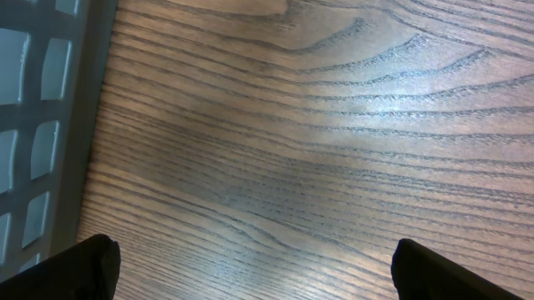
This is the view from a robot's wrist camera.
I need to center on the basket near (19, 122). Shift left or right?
left
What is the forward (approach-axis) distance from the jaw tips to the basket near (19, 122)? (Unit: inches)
1.2 inches
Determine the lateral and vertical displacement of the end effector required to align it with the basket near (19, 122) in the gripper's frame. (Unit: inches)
3.4 inches to the left; 1.3 inches up
